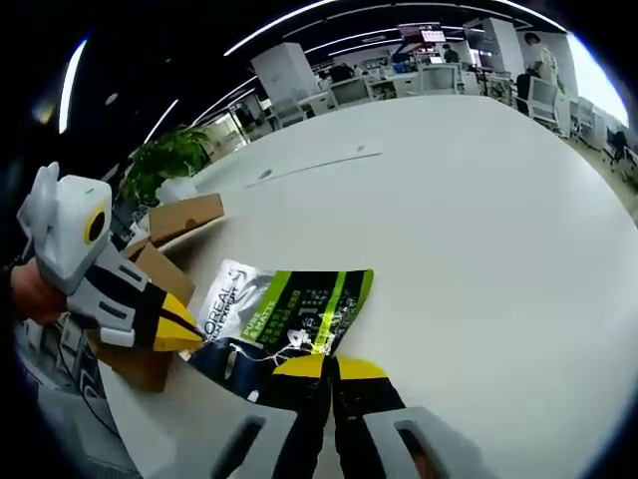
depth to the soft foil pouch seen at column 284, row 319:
15.2 cm.
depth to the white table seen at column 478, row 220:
15.3 cm.
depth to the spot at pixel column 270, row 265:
21.2 cm.
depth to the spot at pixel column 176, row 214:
22.2 cm.
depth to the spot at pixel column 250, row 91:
396.2 cm.
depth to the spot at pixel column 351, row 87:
171.8 cm.
